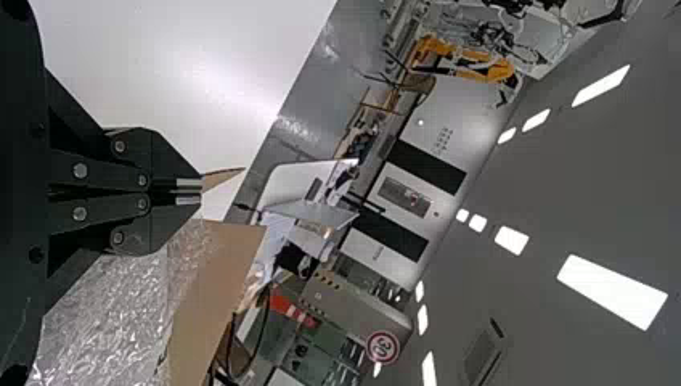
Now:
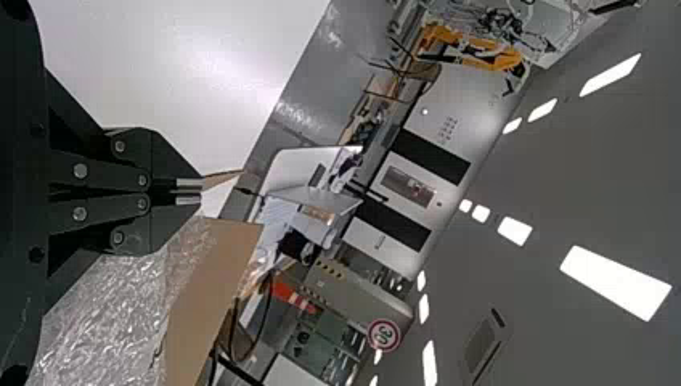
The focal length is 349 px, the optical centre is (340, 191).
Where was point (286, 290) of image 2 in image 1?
[284, 303]
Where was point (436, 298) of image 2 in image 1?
[434, 308]
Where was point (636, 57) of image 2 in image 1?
[625, 68]
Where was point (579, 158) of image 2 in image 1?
[573, 167]
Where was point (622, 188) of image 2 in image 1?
[616, 197]
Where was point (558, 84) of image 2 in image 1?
[550, 95]
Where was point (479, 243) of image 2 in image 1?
[476, 253]
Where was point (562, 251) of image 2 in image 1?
[559, 260]
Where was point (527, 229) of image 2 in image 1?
[524, 238]
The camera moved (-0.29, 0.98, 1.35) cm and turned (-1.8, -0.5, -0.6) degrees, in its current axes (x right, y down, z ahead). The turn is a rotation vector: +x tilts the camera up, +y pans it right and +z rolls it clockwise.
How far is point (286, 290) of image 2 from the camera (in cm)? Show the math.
Same point in image 1: (284, 303)
Lens distortion: small
Without the rotation = (284, 303) rotated by (1.8, 0.5, 0.6) degrees = (287, 290)
Parallax in x = 287 - 286 = 1 px, too small to triangulate
Estimated depth ≈ 473.2 cm
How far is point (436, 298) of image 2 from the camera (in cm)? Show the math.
Same point in image 1: (434, 308)
Lens distortion: small
Without the rotation = (434, 308) rotated by (1.8, 0.5, 0.6) degrees = (435, 297)
Parallax in x = 435 - 436 = -1 px, too small to triangulate
Estimated depth ≈ 699.1 cm
